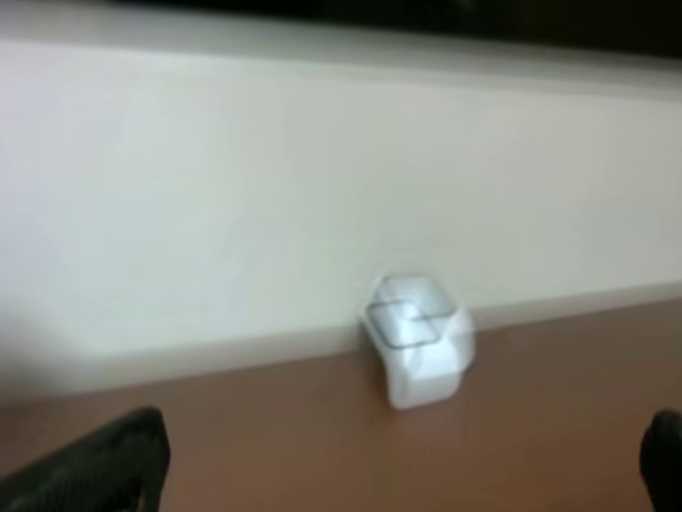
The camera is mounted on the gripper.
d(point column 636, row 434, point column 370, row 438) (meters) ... 0.276
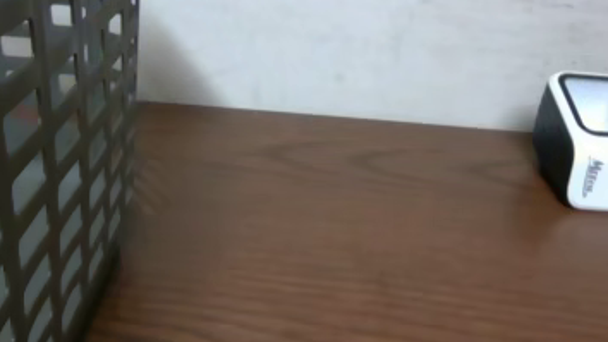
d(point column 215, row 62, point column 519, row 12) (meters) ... 0.306
